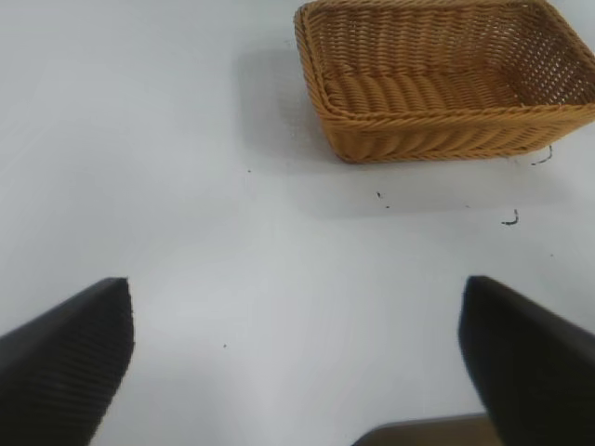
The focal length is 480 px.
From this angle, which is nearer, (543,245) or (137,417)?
(137,417)

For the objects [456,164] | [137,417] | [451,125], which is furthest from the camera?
[456,164]

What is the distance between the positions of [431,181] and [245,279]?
172 millimetres

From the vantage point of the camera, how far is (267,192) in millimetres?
373

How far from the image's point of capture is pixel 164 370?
28.9 centimetres

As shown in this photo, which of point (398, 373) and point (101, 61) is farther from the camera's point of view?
point (101, 61)

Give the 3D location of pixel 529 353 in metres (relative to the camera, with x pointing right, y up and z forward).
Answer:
(0.043, -0.027, 0.093)

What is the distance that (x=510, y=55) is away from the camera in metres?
0.453

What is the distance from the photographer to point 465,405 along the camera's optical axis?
290 mm

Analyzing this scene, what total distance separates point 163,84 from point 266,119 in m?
0.101

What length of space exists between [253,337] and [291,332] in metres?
0.024

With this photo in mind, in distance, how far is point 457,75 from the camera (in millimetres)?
460

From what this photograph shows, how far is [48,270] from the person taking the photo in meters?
0.321

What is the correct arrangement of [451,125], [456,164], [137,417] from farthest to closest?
[456,164]
[451,125]
[137,417]

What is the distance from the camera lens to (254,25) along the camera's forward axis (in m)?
0.501

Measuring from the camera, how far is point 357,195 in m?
0.378

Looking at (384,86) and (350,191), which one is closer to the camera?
(350,191)

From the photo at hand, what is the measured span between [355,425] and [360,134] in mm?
188

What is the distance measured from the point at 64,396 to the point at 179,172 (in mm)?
298

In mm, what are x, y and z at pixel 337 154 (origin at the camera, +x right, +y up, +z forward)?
(28, 46, 393)

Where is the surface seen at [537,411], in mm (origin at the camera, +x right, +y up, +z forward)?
(44, -37, 90)

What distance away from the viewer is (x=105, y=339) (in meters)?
0.108

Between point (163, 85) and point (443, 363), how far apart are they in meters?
0.329
